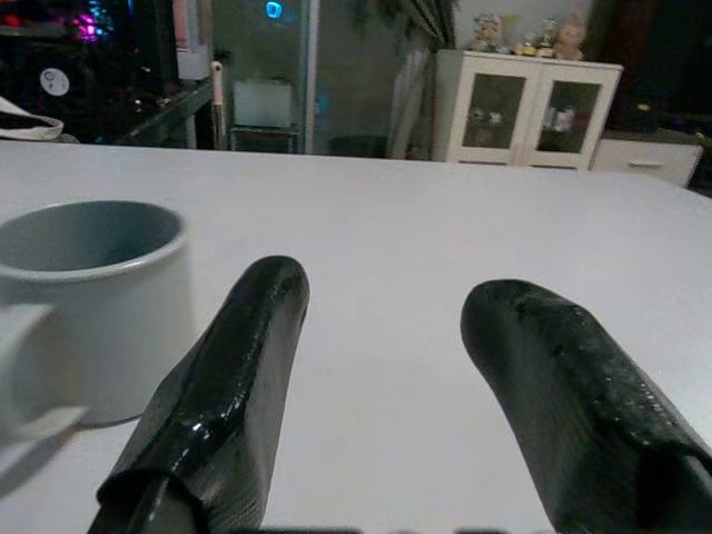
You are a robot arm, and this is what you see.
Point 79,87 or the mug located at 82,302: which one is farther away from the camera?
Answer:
Point 79,87.
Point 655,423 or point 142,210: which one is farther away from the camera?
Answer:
Point 142,210.
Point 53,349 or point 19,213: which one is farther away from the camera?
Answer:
Point 19,213.
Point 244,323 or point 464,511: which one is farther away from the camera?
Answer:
Point 464,511.
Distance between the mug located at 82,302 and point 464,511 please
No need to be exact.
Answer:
Around 17 cm.
